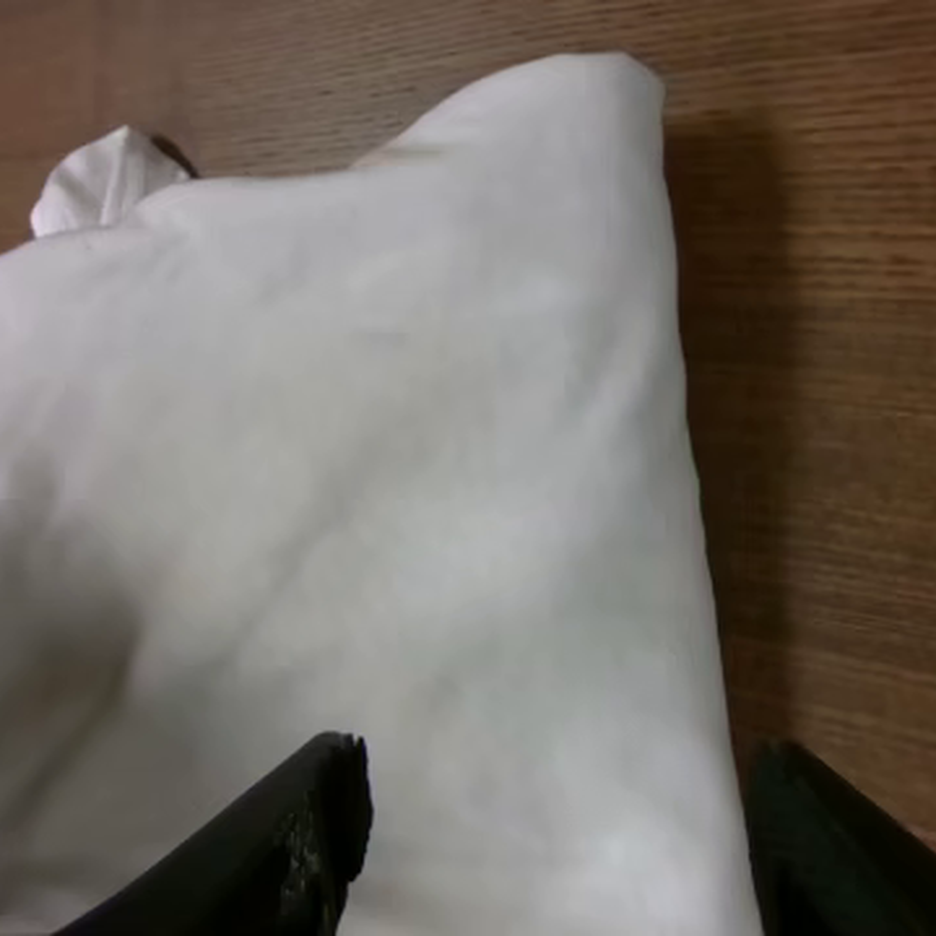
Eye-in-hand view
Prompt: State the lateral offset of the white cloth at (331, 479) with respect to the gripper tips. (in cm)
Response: left: 5.6 cm

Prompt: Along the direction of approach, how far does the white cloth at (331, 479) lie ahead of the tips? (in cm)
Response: 11.6 cm

